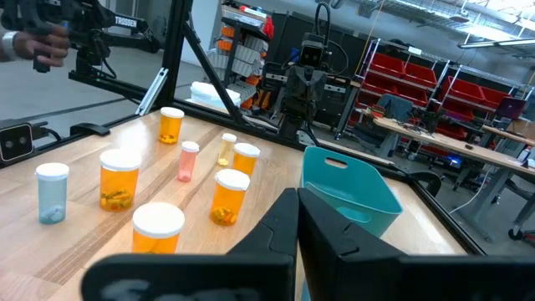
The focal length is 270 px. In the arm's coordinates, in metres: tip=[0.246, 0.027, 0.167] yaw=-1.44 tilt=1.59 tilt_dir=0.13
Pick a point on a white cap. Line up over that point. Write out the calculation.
White cap: at (159, 220)
Where the gripper would land: below the picture
Error right in the picture ≈ -0.081 m
Error up in the picture ≈ 0.113 m
Picture right, in the arm's axes = (cos(yaw), sin(yaw)) = (cos(-1.44), sin(-1.44)) = (0.130, -0.991)
Picture up, in the arm's axes = (-sin(yaw), cos(yaw)) = (0.991, 0.130)
Move = error right · picture right + error up · picture up = -0.081 · (0.130, -0.991) + 0.113 · (0.991, 0.130) = (0.101, 0.095) m
New position = tip + move = (0.246, 0.027) + (0.101, 0.095) = (0.347, 0.122) m
Length of the move = √(0.101² + 0.095²) = 0.139 m
Already lined up (within 0.02 m)? 0.139 ≥ 0.02, so no
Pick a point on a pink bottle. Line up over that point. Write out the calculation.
Pink bottle: at (190, 146)
Where the gripper would land: below the picture
Error right in the picture ≈ -0.105 m
Error up in the picture ≈ 0.303 m
Picture right, in the arm's axes = (cos(yaw), sin(yaw)) = (cos(-1.44), sin(-1.44)) = (0.130, -0.991)
Picture up, in the arm's axes = (-sin(yaw), cos(yaw)) = (0.991, 0.130)
Move = error right · picture right + error up · picture up = -0.105 · (0.130, -0.991) + 0.303 · (0.991, 0.130) = (0.287, 0.143) m
New position = tip + move = (0.246, 0.027) + (0.287, 0.143) = (0.533, 0.170) m
Length of the move = √(0.287² + 0.143²) = 0.321 m
Already lined up (within 0.02 m)? 0.321 ≥ 0.02, so no
